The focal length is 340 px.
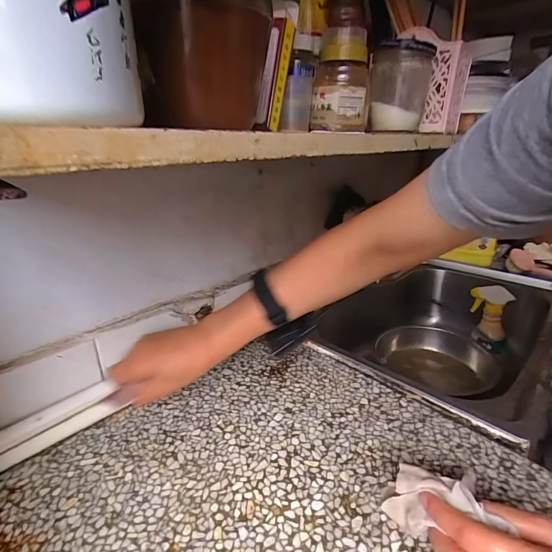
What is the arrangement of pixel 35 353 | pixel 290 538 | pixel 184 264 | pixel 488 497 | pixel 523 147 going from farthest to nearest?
pixel 184 264, pixel 35 353, pixel 488 497, pixel 290 538, pixel 523 147

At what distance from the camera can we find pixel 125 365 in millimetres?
393

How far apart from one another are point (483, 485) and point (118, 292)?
46.8 centimetres

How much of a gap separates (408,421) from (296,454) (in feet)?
0.49

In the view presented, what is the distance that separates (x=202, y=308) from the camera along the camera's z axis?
1.758 ft

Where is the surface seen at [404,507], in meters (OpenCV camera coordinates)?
(0.113, 0.205, 0.304)

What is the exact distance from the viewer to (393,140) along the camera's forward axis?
34.5 cm

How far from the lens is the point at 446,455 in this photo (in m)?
0.38

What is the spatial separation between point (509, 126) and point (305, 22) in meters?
0.40

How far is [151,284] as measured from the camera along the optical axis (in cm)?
48.0

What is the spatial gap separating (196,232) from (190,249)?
0.03 meters

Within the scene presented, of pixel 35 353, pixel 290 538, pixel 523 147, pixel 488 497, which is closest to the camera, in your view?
pixel 523 147

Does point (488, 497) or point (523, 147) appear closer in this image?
point (523, 147)

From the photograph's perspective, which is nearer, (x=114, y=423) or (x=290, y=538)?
(x=290, y=538)

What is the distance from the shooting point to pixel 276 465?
1.215 feet

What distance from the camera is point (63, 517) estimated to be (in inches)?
12.65

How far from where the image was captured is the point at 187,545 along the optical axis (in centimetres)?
29.8

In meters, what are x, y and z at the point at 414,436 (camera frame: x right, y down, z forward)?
(0.162, 0.189, 0.403)

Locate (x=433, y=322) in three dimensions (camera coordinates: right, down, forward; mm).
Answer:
(428, 127, 933)

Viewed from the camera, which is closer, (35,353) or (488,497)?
(488,497)

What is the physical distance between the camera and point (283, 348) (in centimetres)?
43.7

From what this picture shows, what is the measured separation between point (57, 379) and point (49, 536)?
0.564 ft

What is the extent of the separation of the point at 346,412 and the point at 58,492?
1.069 ft
